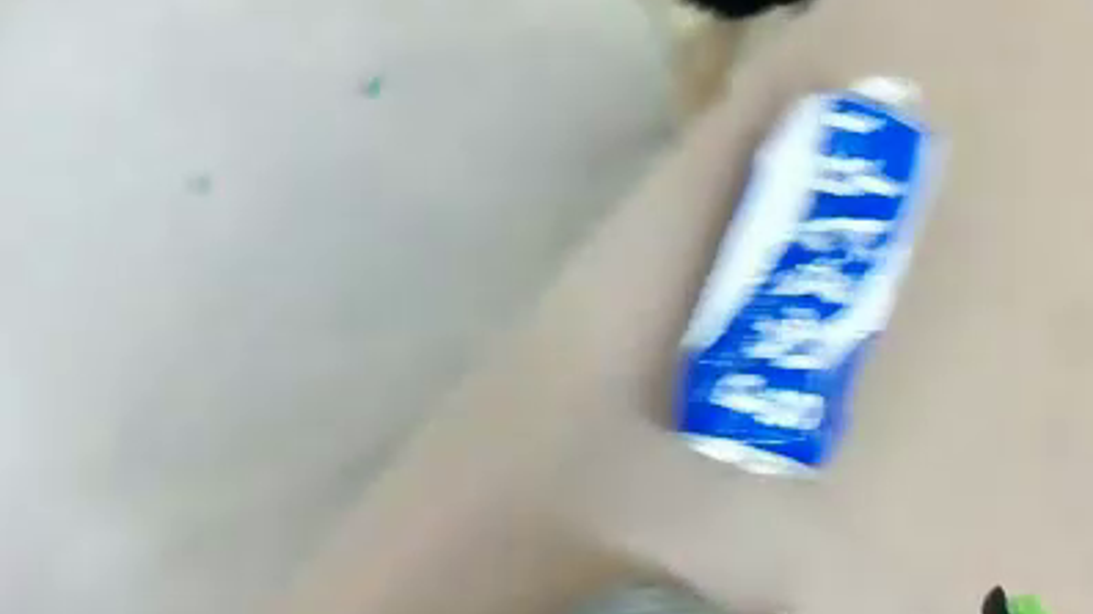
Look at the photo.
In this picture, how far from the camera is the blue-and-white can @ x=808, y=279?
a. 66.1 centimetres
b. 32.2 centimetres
b. 32.2 centimetres
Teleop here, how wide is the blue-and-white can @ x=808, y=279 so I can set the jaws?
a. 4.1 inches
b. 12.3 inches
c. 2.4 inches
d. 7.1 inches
c. 2.4 inches
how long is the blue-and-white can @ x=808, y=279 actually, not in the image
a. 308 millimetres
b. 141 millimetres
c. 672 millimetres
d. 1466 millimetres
b. 141 millimetres
